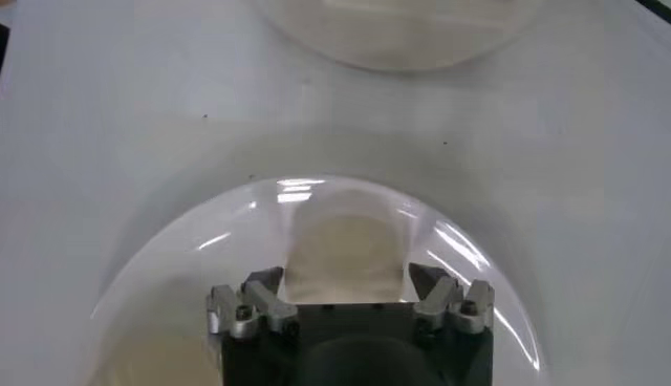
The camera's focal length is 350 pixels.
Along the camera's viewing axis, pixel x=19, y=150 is 26.3 cm out.
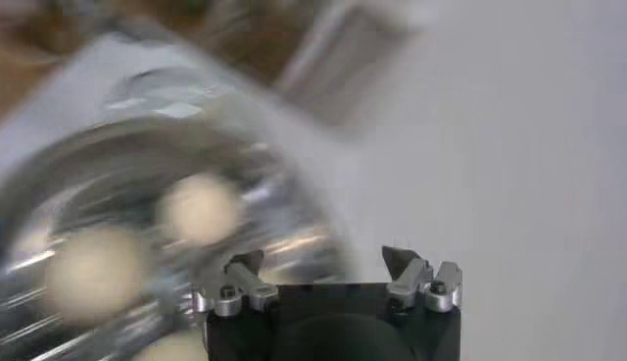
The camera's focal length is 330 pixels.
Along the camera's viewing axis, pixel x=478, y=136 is 44.0 cm out.
